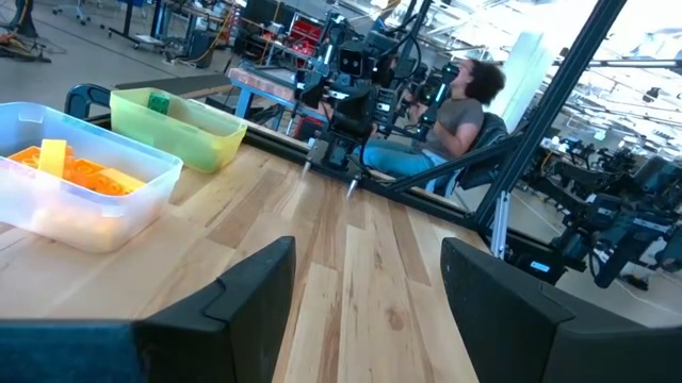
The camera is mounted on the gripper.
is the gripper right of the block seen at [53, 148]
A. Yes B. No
A
